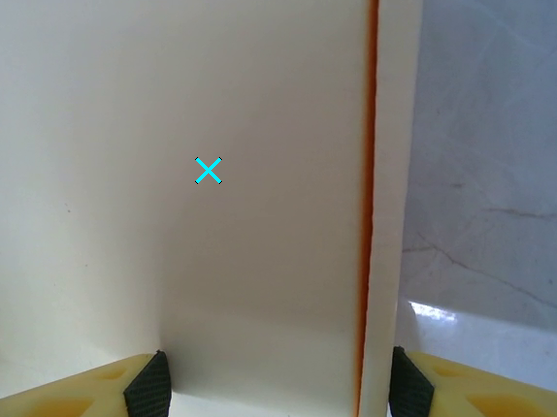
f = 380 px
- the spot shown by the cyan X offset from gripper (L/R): left 0.6 in
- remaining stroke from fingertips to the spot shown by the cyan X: 0.2 in
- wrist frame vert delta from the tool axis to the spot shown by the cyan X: up 1.9 in
